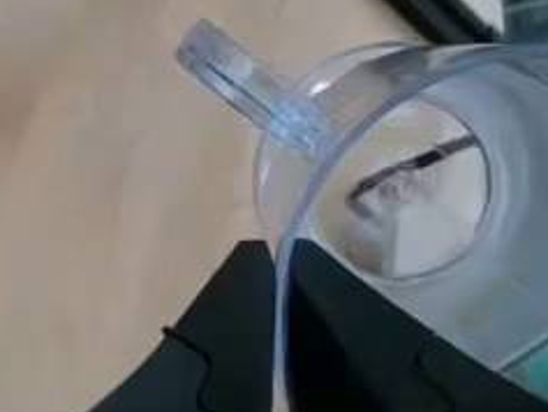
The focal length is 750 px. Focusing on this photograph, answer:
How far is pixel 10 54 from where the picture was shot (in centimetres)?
38.1

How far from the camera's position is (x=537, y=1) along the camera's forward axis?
10.839 ft

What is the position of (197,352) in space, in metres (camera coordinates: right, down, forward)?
(-0.007, 0.014, 0.071)

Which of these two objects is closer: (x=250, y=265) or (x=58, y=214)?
(x=250, y=265)

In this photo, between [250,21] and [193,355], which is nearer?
[193,355]

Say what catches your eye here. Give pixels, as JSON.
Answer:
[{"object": "handle", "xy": [239, 82]}]

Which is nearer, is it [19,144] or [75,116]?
[19,144]

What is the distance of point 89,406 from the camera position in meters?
0.356

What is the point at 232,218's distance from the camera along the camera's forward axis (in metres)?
0.464

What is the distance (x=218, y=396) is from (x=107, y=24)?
40.8cm

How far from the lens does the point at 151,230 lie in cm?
41.6

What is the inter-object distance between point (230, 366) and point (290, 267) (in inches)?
1.12

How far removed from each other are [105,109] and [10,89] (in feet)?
0.194

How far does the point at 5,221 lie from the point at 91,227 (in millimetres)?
49

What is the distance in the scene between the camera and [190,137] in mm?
459

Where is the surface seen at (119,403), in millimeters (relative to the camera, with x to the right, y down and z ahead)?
(-13, 16, 62)

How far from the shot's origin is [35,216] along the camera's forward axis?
36.4 centimetres

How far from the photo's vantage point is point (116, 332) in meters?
0.379
